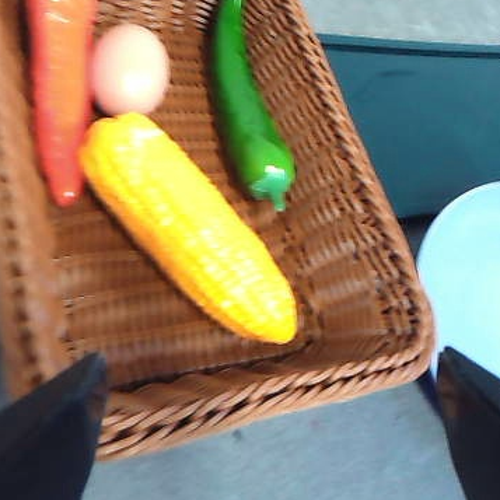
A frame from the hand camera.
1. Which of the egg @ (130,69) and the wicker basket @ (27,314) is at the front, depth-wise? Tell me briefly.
Pretty sure it's the wicker basket.
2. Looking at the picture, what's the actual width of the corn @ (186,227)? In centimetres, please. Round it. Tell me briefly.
About 5 cm, judging by the image.
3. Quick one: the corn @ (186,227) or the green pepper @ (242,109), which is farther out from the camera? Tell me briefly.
The green pepper sits farther back.
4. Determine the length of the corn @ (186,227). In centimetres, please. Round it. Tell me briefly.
Probably 14 cm.
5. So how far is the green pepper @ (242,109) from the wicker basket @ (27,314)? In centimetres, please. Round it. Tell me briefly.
That's roughly 18 cm.
